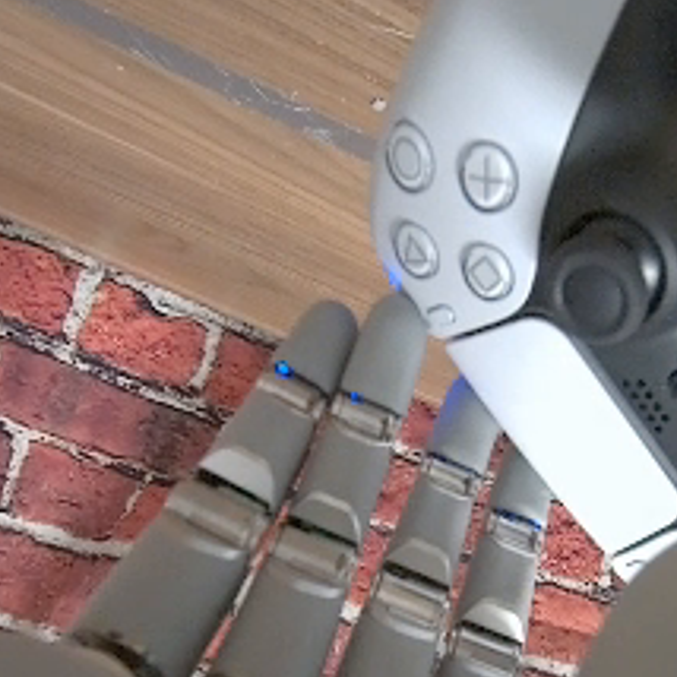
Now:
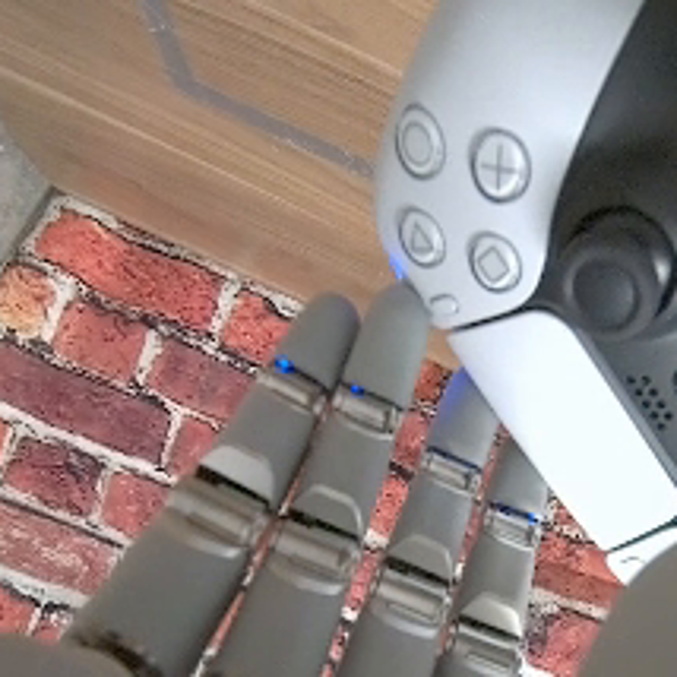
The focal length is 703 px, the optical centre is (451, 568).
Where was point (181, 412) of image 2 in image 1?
[28, 436]
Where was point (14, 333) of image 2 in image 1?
out of view
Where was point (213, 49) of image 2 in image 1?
out of view
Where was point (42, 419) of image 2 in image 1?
out of view
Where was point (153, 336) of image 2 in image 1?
out of view
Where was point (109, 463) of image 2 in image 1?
out of view
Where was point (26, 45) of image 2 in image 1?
out of view
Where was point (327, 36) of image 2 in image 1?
out of view
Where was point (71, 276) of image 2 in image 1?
out of view
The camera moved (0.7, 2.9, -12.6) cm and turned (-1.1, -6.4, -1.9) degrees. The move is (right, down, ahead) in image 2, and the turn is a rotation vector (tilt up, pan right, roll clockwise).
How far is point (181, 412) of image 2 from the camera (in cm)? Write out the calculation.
Match in image 1: (28, 436)
Lens distortion: small, but non-square pixels can throw off triangulation
Estimated depth ≈ 71.4 cm
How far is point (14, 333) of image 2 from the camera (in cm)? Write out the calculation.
Match in image 1: out of view, so can't triangulate
Estimated depth ≈ 67.8 cm
